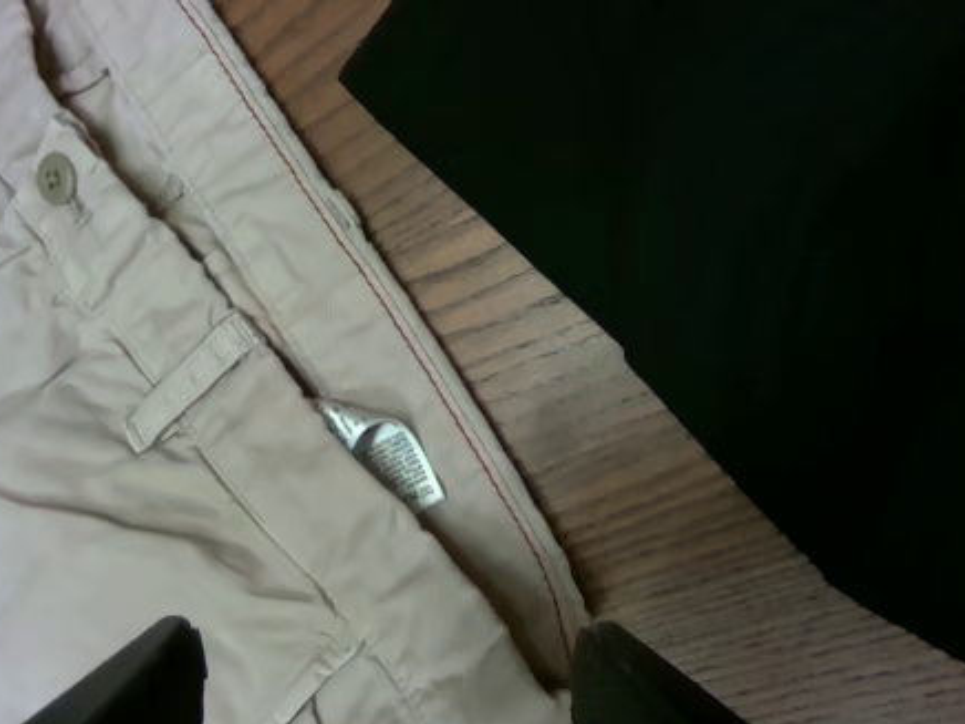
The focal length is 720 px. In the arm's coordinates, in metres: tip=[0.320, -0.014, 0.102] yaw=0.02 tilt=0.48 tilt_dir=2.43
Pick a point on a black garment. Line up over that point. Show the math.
Black garment: pixel (786, 176)
Spot straight below the gripper: (532, 478)
Error right in the picture ≈ 0.057 m
Error up in the picture ≈ 0.076 m
Picture right, in the arm's axes = (cos(yaw), sin(yaw)) = (cos(0.02), sin(0.02)) = (1.000, 0.020)
Picture up, in the arm's axes = (-sin(yaw), cos(yaw)) = (-0.020, 1.000)
Move = error right × picture right + error up × picture up = 0.057 × (1.000, 0.020) + 0.076 × (-0.020, 1.000) = (0.055, 0.077) m
Target = tip + move = (0.320, -0.014) + (0.055, 0.077) = (0.375, 0.063) m
Length of the move = √(0.055² + 0.077²) = 0.095 m
Lined up before moving (within 0.02 m)? 0.095 ≥ 0.02, so no
